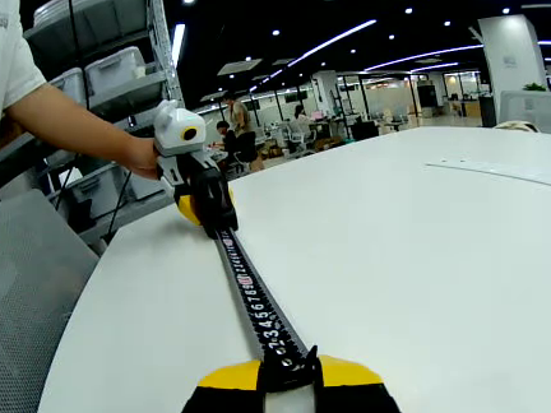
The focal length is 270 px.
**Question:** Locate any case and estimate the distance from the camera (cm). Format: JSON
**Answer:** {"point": [211, 207], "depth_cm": 33.7}

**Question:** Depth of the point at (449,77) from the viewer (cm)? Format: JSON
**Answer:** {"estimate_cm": 478.6}

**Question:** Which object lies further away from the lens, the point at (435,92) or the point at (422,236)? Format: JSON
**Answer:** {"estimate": "point at (435,92)"}

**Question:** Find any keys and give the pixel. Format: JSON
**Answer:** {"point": null}

